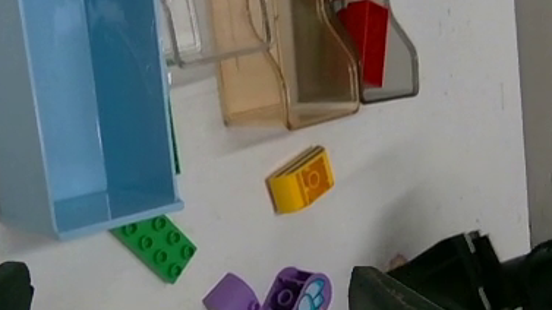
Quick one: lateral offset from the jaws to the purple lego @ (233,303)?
right by 2.4 centimetres

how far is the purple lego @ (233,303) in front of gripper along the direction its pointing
13.4 centimetres

